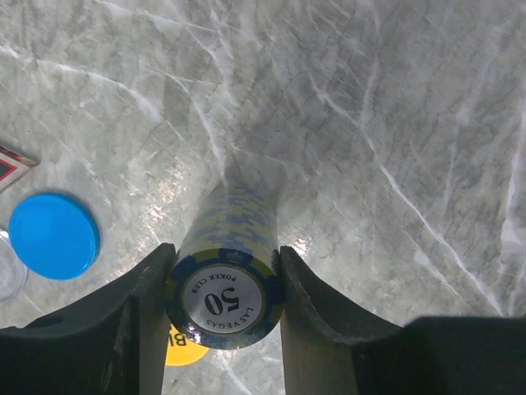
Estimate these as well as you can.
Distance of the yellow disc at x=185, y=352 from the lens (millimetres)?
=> Roughly 216 millimetres.
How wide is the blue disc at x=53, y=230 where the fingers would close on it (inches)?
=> Something like 2.0 inches.
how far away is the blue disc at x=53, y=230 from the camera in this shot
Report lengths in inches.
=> About 7.9 inches.
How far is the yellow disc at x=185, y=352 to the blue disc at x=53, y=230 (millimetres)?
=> ~101 millimetres
